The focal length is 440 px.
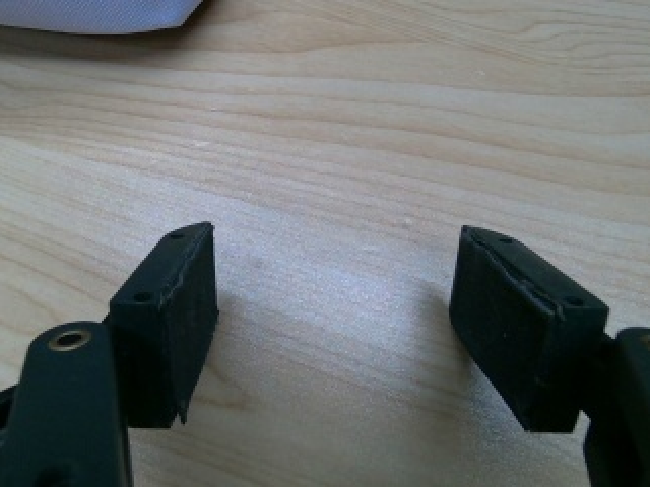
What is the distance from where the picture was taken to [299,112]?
0.14 meters

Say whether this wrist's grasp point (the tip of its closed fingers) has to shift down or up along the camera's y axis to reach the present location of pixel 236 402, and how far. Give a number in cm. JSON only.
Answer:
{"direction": "down", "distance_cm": 2.9}

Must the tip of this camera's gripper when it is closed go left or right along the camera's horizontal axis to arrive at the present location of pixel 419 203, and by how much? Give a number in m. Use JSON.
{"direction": "right", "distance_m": 0.024}

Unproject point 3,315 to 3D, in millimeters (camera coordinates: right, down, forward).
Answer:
(-78, 17, 101)

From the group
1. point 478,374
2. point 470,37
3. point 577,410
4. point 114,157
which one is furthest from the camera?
point 470,37

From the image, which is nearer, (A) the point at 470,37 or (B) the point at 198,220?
(B) the point at 198,220

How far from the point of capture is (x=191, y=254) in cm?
7.9

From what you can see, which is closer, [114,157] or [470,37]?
[114,157]

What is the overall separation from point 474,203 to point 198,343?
8.5cm

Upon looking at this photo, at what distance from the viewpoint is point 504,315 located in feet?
0.25

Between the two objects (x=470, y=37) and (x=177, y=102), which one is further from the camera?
(x=470, y=37)

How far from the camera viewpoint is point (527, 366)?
0.235 ft

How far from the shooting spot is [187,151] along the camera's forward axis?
0.424 ft

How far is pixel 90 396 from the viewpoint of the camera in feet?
0.17

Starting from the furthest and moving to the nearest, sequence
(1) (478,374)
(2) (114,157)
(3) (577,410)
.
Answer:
1. (2) (114,157)
2. (1) (478,374)
3. (3) (577,410)

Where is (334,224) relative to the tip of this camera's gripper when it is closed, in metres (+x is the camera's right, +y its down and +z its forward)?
(0.001, -0.012, 0.007)

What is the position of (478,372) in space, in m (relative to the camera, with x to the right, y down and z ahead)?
(0.035, 0.029, 0.103)

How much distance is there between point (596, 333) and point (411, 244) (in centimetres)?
5.6

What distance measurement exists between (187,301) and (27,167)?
0.285 ft

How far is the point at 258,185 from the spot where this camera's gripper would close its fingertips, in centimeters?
3.3

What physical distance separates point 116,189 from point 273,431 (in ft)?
0.26

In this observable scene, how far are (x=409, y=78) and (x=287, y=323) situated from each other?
0.09 m

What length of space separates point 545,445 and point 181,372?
0.254ft

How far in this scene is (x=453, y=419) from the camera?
9.7 centimetres

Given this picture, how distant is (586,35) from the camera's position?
166 millimetres

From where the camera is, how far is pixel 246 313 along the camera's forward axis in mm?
106

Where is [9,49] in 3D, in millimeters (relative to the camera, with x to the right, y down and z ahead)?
(-111, -68, 147)
